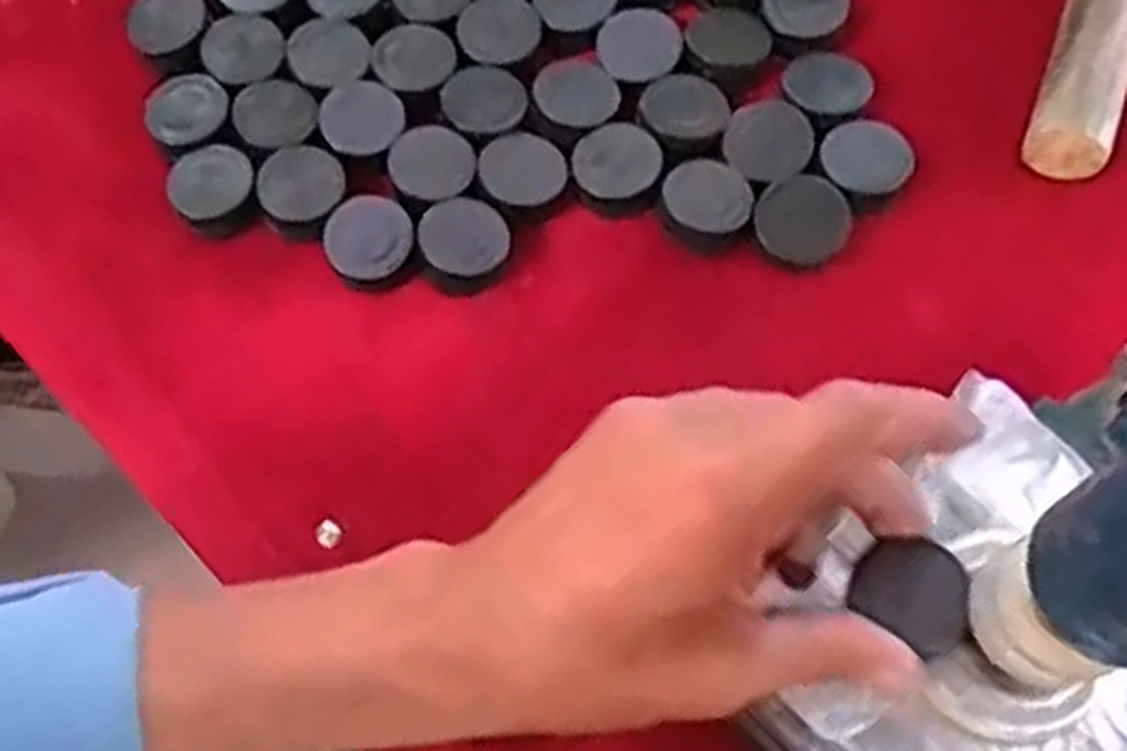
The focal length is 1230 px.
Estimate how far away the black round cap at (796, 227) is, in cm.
44.6
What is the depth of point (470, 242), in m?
0.440
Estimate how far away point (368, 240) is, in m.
0.441
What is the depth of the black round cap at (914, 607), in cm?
34.7
